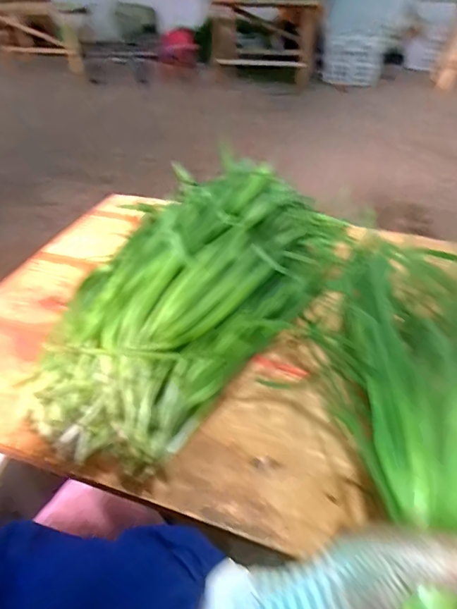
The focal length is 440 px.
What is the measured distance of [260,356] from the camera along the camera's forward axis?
430mm

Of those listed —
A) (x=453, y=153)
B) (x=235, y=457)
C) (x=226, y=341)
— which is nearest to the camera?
(x=235, y=457)

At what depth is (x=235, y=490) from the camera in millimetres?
324

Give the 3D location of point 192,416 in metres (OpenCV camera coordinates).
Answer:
(-0.031, 0.096, 0.377)

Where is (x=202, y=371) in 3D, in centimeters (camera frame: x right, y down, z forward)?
(-2.2, 5.8, 38.3)

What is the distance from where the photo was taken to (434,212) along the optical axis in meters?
2.41

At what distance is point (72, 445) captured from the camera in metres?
0.35

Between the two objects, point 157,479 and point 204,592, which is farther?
point 157,479

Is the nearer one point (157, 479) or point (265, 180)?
point (157, 479)

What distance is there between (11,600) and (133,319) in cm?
20.9

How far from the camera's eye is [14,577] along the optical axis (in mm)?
238

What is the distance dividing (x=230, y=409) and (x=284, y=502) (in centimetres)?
9.3

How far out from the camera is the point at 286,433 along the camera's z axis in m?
0.37

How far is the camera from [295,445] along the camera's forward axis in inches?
14.15

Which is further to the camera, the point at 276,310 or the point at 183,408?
the point at 276,310

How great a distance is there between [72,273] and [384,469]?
45.6 cm

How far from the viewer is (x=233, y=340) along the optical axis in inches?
16.41

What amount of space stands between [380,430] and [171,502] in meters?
0.16

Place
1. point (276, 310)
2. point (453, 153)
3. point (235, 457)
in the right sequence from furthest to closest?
point (453, 153) → point (276, 310) → point (235, 457)

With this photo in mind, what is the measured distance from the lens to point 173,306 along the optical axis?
0.40 metres

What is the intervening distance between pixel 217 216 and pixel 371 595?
0.39 m

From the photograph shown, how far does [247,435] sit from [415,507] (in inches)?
5.91

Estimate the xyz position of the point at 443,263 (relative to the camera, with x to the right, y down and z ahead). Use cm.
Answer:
(27.2, -5.1, 55.8)
